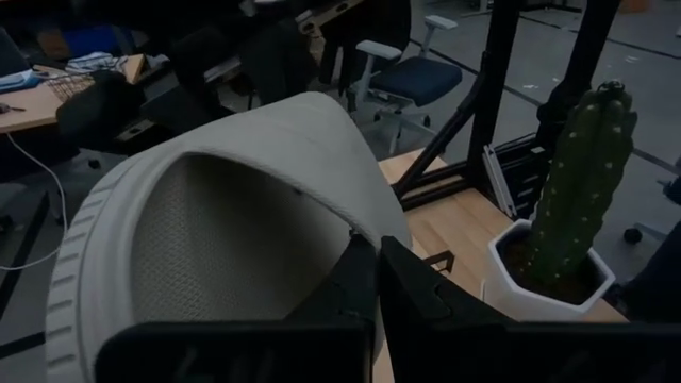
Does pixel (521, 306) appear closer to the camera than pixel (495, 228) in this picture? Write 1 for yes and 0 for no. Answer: 1
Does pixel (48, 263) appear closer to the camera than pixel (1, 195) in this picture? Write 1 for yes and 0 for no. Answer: 1
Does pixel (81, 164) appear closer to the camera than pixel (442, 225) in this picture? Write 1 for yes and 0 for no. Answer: 0
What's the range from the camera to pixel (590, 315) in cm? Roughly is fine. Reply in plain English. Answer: Along the camera's viewing axis, pixel (590, 315) is 52 centimetres out.
